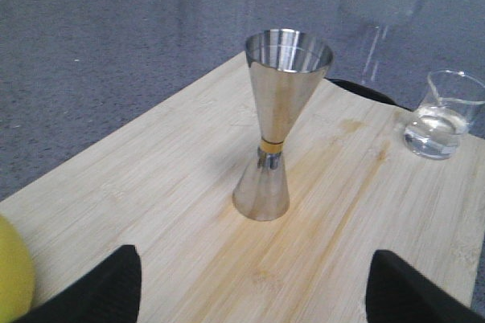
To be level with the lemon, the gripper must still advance 2 inches.
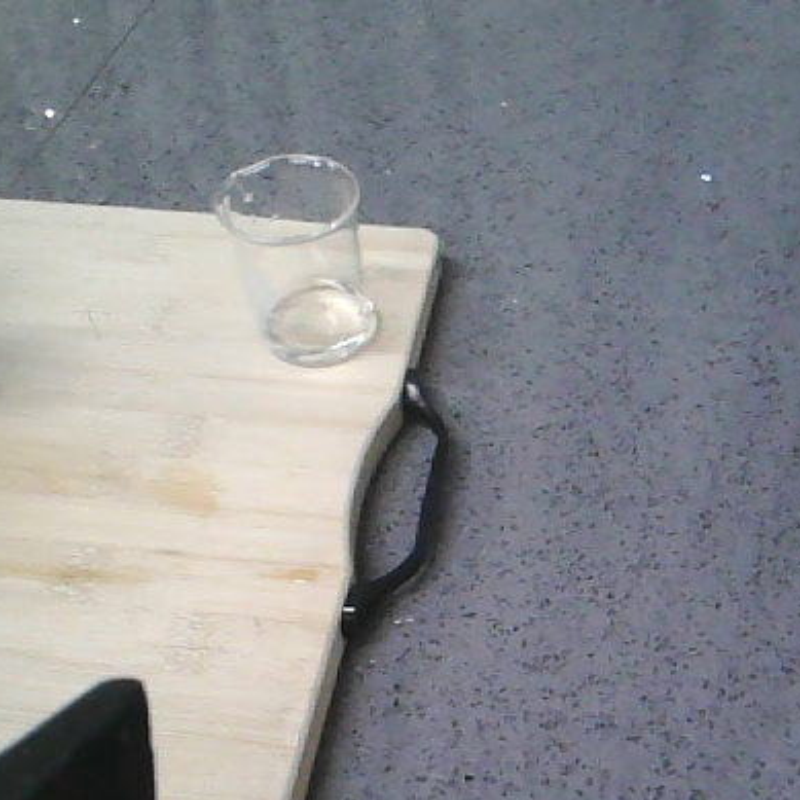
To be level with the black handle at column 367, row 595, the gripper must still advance 7 inches.
